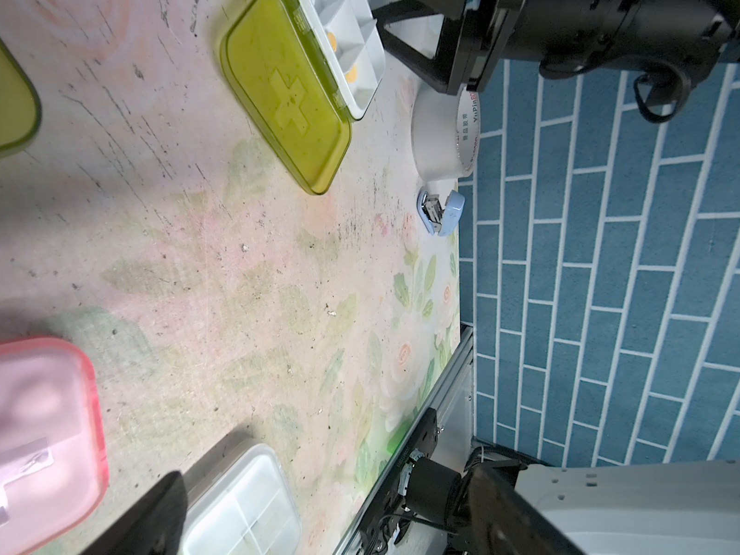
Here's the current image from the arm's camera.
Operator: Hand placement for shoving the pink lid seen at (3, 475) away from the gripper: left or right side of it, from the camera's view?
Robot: right
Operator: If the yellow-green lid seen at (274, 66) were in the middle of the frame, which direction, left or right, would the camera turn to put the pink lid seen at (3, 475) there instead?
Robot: left
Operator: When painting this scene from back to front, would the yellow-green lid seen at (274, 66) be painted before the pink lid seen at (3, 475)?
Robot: yes
